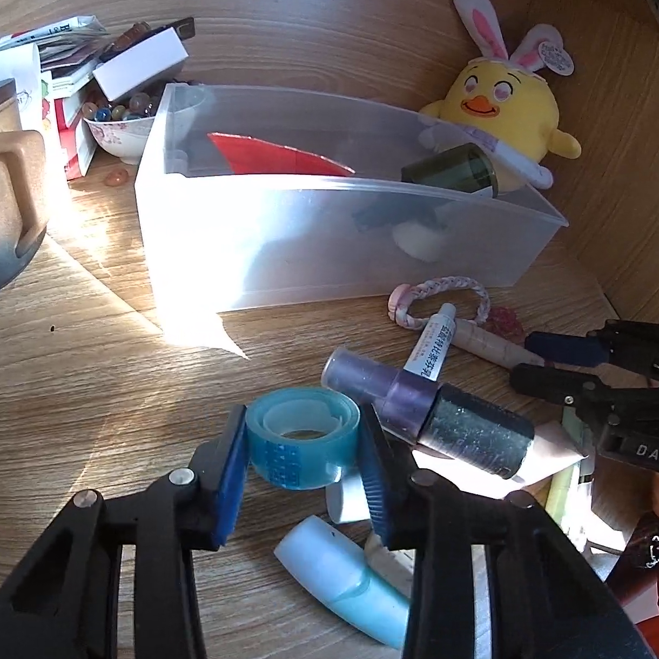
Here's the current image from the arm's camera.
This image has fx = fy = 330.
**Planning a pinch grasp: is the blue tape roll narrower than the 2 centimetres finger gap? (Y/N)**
N

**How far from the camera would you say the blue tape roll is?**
Roughly 9.4 centimetres.

